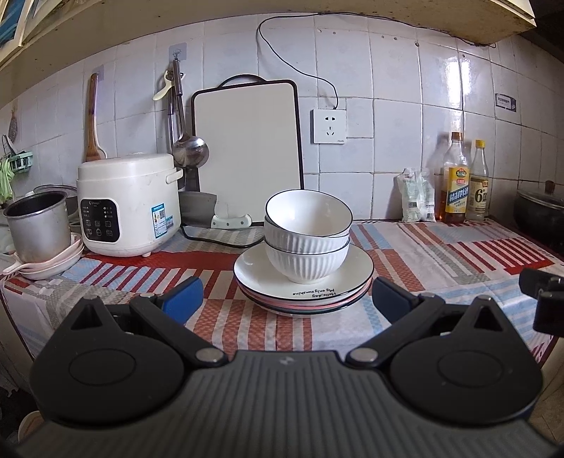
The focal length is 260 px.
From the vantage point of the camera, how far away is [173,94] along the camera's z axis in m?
0.595

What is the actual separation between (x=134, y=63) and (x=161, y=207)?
1.551 ft

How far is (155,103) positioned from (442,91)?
81.6 centimetres

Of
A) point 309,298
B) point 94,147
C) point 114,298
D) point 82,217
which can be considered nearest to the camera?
point 309,298

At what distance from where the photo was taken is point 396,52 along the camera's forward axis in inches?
22.36

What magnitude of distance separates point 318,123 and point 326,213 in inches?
13.42

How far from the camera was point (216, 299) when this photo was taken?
0.370 m

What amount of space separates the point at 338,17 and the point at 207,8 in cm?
34.4

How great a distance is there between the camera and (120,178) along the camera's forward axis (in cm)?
42.3

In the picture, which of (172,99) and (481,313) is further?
(172,99)

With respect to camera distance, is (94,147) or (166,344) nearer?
(166,344)

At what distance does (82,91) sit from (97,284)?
66.5 cm

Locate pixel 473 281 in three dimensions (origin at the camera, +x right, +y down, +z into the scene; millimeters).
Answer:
(324, 110, 357)

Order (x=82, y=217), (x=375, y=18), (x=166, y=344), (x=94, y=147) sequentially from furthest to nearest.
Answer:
(x=94, y=147)
(x=375, y=18)
(x=82, y=217)
(x=166, y=344)

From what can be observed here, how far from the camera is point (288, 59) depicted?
588 millimetres

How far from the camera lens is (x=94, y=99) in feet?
1.951

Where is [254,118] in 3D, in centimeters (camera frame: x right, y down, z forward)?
(-7.5, -24.4, 61.5)

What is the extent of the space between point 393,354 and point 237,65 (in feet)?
2.312

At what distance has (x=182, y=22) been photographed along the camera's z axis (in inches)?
20.78

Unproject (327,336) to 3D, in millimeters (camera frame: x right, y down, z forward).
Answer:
(52, 144, 293)

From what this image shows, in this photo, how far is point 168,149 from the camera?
0.663m

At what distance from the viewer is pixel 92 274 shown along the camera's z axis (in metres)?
0.418

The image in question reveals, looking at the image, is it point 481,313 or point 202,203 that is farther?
point 202,203
